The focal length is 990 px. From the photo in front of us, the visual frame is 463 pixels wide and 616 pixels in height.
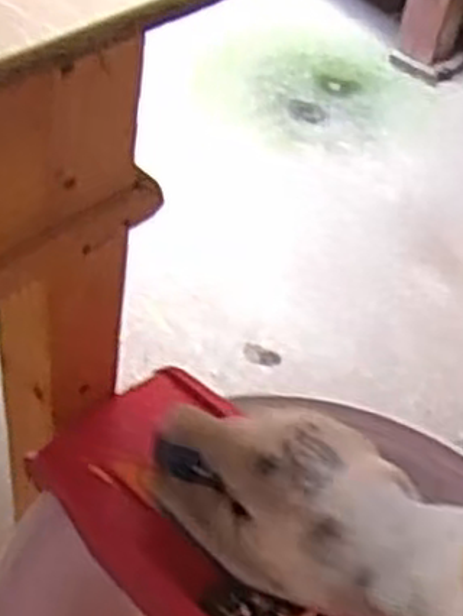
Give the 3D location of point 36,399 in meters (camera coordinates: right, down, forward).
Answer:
(-0.099, 0.046, 0.503)

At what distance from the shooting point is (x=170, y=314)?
1.026 metres

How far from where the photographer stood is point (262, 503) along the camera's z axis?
1.387 feet

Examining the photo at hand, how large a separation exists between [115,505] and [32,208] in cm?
16.1

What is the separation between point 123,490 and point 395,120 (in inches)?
36.61

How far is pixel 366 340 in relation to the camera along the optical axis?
1064 millimetres

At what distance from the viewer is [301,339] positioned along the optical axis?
104.9 cm

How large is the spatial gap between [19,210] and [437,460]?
0.287 meters

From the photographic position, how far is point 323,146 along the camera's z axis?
1.250m

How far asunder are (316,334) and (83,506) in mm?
605

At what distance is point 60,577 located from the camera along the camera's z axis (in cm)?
65.6

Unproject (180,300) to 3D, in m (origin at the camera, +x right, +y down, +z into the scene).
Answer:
(-0.054, -0.009, 1.041)

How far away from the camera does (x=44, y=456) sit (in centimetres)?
49.3

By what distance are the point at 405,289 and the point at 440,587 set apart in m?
0.751

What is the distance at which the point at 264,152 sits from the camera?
121.7 cm

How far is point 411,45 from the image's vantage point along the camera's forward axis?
1.342 meters

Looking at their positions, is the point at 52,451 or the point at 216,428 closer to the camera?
the point at 216,428

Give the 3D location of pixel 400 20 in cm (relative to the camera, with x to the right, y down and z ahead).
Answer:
(22.8, -39.0, 134.9)

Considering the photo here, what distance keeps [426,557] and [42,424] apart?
0.673 feet
